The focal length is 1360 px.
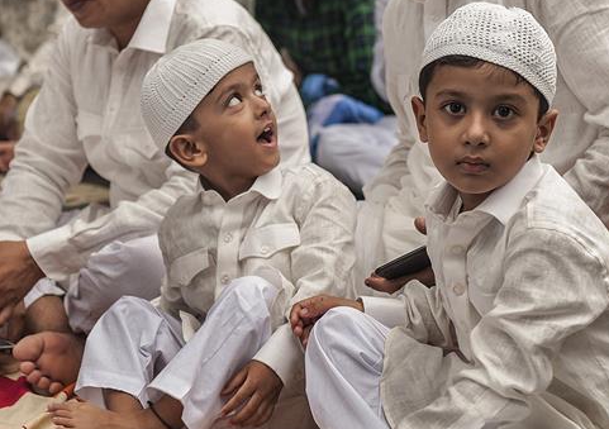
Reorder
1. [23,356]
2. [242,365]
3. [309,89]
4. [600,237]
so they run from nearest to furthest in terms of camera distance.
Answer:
[600,237] → [242,365] → [23,356] → [309,89]

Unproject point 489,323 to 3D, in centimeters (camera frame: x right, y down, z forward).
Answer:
(29, 17, 217)

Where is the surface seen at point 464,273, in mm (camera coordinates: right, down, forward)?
(272, 101, 2319)

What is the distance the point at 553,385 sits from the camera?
2.30 m

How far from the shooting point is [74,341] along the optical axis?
3275 mm

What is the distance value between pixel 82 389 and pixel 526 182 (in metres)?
1.07

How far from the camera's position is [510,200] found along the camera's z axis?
2.22 metres

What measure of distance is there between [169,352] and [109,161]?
0.88 m

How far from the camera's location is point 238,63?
9.38ft

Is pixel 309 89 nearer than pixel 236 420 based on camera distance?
No

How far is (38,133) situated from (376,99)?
263 cm

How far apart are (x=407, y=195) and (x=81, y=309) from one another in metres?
0.87

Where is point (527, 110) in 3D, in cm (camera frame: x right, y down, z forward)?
(37, -17, 224)

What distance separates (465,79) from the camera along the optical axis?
2205 millimetres

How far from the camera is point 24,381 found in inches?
130

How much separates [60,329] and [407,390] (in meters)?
1.31

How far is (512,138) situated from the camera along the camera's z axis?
2205 mm

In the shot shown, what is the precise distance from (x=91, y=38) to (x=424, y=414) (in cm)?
176

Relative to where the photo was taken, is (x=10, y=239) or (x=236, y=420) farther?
(x=10, y=239)

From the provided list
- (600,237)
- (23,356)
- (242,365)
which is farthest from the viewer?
(23,356)

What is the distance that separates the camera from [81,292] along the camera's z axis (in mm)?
3352

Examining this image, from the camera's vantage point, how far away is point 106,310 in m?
3.03
